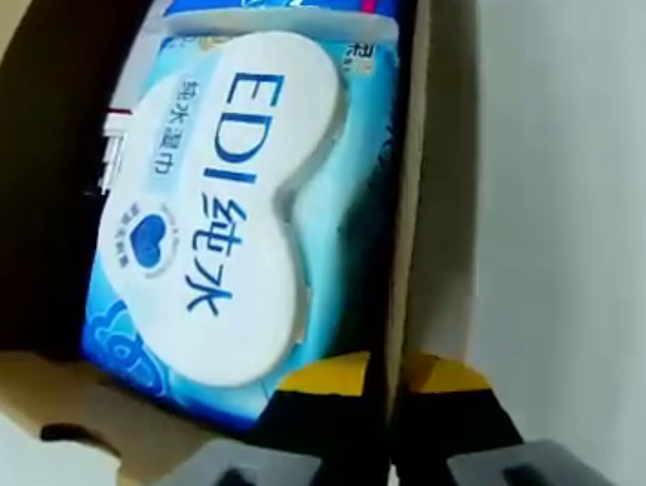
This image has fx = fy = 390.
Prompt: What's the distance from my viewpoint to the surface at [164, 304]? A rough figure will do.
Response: 0.11m

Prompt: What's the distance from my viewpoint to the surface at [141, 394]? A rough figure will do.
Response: 0.12m

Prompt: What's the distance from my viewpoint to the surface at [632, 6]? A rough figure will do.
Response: 0.15m

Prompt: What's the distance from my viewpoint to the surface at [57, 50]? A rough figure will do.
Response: 0.12m

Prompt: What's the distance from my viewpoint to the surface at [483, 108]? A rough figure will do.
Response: 0.16m

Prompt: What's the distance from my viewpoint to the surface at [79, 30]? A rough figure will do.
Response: 0.13m

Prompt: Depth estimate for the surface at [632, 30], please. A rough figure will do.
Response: 0.15m

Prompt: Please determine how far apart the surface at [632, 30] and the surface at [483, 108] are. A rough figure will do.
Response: 0.13m

